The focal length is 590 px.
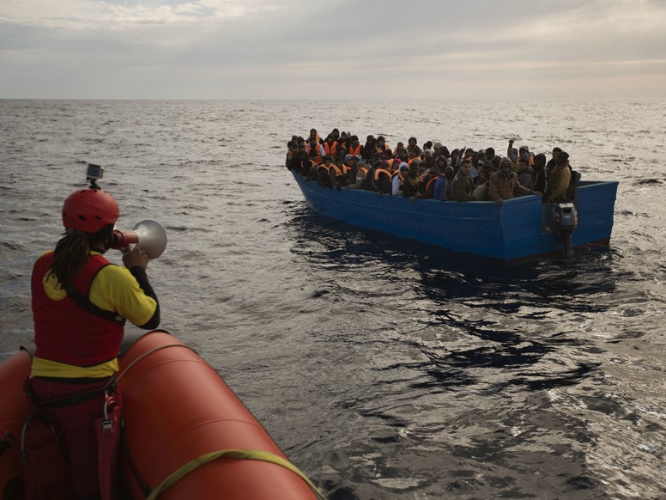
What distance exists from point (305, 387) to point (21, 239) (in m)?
12.5

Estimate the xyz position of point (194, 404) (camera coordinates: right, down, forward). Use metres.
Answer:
(-0.90, 1.00, 3.87)

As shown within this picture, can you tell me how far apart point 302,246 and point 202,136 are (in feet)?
194

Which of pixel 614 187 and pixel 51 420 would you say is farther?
pixel 614 187

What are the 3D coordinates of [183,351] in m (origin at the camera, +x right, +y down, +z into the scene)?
(-1.16, 0.79, 4.62)

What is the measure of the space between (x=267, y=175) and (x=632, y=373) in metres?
27.9

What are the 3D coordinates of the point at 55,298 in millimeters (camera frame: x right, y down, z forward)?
(-1563, 273, 3370)

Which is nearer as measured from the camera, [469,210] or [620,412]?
[620,412]

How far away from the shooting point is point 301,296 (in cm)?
1148

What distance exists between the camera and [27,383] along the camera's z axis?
3.65 metres

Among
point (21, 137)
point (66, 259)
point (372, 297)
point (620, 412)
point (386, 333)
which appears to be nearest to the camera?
point (66, 259)

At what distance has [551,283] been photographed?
11242mm

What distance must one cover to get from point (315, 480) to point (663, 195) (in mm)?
21254

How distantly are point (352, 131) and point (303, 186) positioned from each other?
57823 millimetres

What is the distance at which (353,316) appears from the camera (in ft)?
33.4

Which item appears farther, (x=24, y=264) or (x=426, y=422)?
(x=24, y=264)

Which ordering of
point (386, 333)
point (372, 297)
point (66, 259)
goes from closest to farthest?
1. point (66, 259)
2. point (386, 333)
3. point (372, 297)

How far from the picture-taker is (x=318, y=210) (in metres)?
19.5

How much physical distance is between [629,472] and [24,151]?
49.5m

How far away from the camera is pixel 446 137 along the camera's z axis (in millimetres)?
62851

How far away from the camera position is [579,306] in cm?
1005

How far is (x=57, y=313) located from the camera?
3409mm

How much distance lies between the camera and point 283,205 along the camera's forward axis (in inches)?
904
